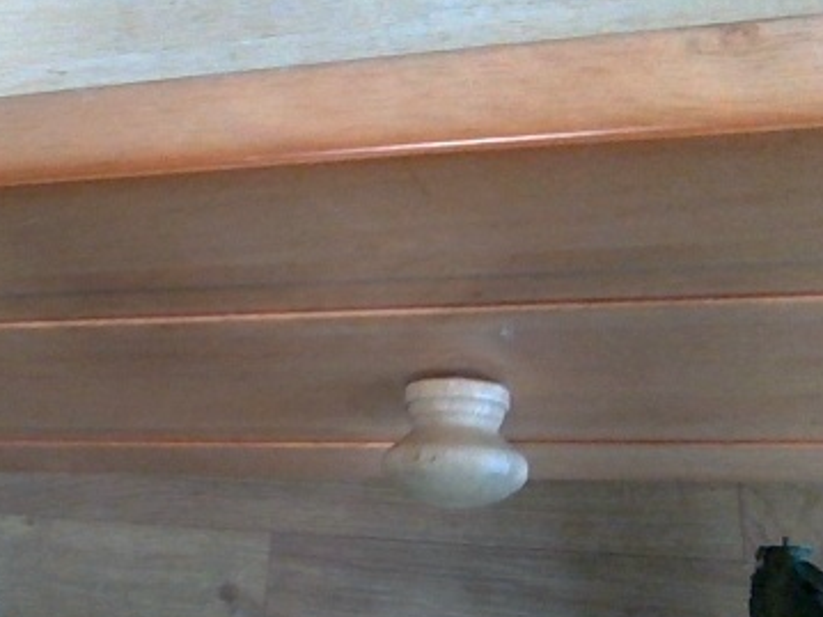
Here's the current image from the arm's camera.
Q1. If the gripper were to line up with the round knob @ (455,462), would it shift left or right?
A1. The round knob @ (455,462)? right.

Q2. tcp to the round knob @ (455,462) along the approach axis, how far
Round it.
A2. 0.04 meters along the approach axis.

